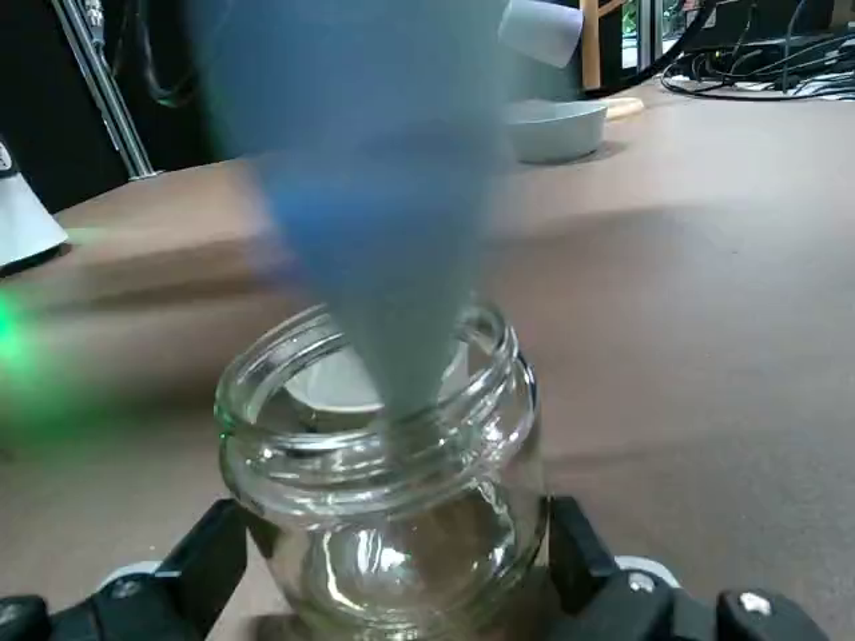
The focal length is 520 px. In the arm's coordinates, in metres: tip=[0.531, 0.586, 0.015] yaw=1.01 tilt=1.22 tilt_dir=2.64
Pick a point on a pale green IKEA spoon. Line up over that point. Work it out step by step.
Pale green IKEA spoon: pixel (388, 281)
Where the gripper would land: (400, 503)
Error right in the picture ~ 0.011 m, after correcting for the viewing angle (in raw pixels, the point is left of the landing spot)
Error up in the picture ~ 0.001 m
Picture right, in the arm's axes = (cos(yaw), sin(yaw)) = (cos(1.01), sin(1.01)) = (0.532, 0.847)
Picture up, in the arm's axes = (-sin(yaw), cos(yaw)) = (-0.847, 0.532)
Move = error right * picture right + error up * picture up = 0.011 * (0.532, 0.847) + 0.001 * (-0.847, 0.532) = (0.005, 0.010) m
New position = tip + move = (0.531, 0.586) + (0.005, 0.010) = (0.536, 0.596) m
Length of the move = sqrt(0.005**2 + 0.010**2) = 0.011 m
Lined up already (within 0.02 m)? 0.011 < 0.02, so yes
